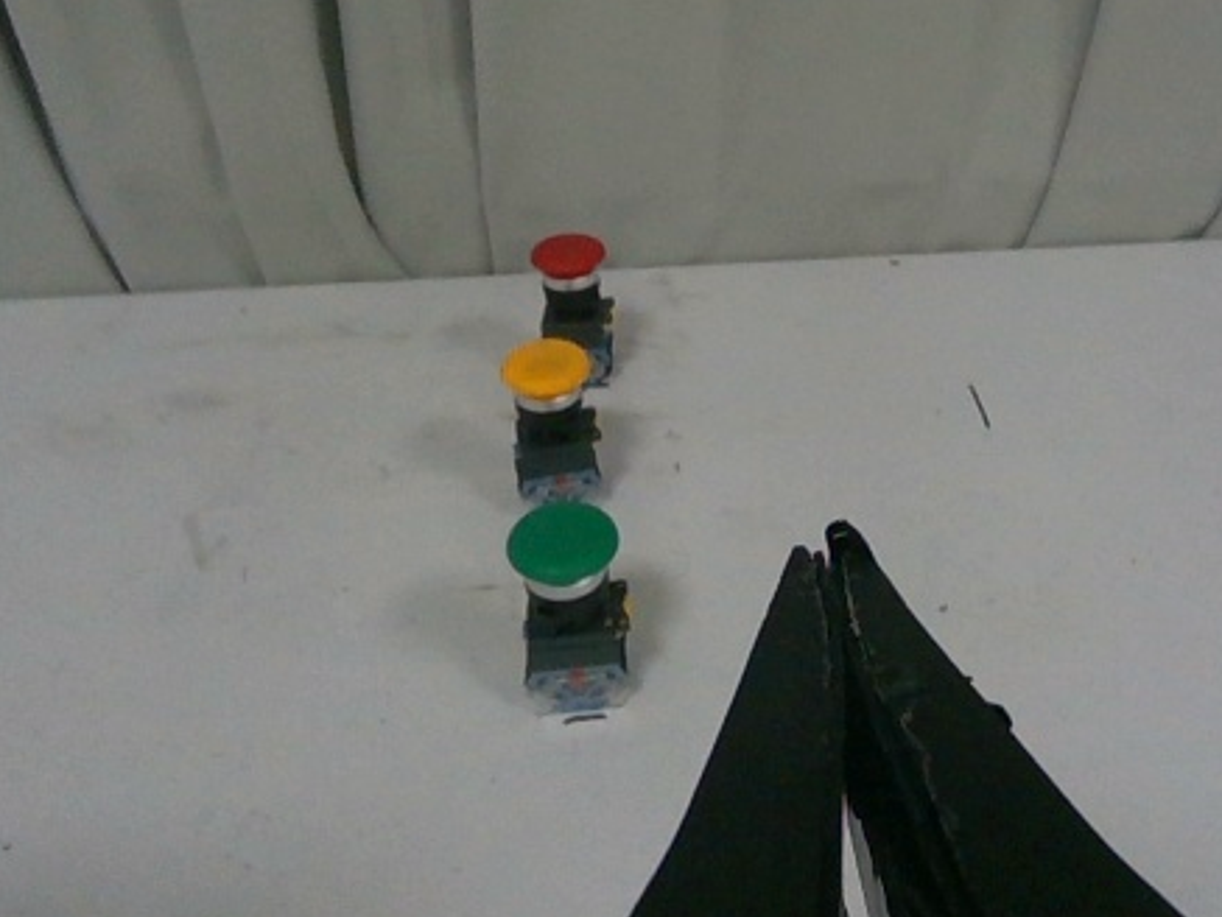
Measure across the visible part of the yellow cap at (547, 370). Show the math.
True size ~ 3.8 cm
Opposite edges: (501, 370), (591, 370)
Size in pixels = 591 - 501 = 90 px
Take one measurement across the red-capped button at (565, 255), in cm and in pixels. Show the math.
True size ~ 3.7 cm
Opposite edges: (532, 255), (605, 255)
Size in pixels = 605 - 532 = 73 px
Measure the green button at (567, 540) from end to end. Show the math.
True size ~ 3.6 cm
Opposite edges: (516, 566), (609, 520)
Size in pixels = sqrt((609 - 516)**2 + (566 - 520)**2) = 104 px
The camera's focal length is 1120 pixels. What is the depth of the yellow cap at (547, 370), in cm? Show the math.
Distance from the camera = focal length * true size / size in pixels = 1120 * 3.8 / 90 = 47.3 cm
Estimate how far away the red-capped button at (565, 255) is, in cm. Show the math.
Distance from the camera = focal length * true size / size in pixels = 1120 * 3.7 / 73 = 56.8 cm
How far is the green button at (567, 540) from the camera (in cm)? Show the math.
Distance from the camera = focal length * true size / size in pixels = 1120 * 3.6 / 104 = 38.8 cm
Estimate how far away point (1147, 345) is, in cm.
60.8
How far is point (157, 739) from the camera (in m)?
0.41
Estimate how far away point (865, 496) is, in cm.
50.8
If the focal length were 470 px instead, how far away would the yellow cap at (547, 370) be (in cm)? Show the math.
Distance from the camera = focal length * true size / size in pixels = 470 * 3.8 / 90 = 19.8 cm
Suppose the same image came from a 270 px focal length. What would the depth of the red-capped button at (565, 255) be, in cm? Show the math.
Distance from the camera = focal length * true size / size in pixels = 270 * 3.7 / 73 = 13.7 cm
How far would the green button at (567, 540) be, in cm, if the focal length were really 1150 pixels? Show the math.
Distance from the camera = focal length * true size / size in pixels = 1150 * 3.6 / 104 = 39.8 cm
